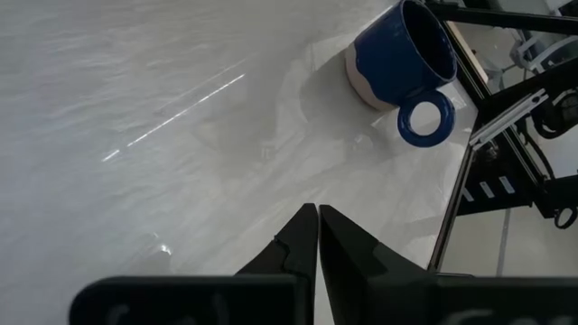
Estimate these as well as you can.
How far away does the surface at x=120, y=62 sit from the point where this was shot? approximately 8.3 in
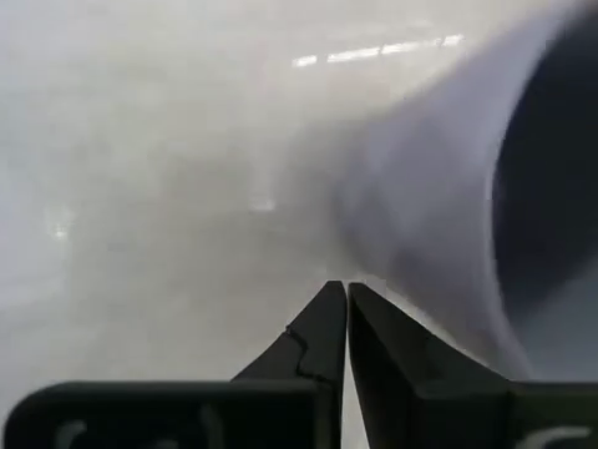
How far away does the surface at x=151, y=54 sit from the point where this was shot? approximately 5.7 in
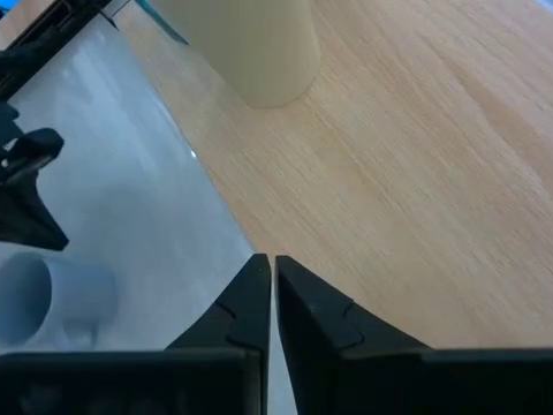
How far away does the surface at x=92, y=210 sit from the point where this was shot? approximately 17.2 in
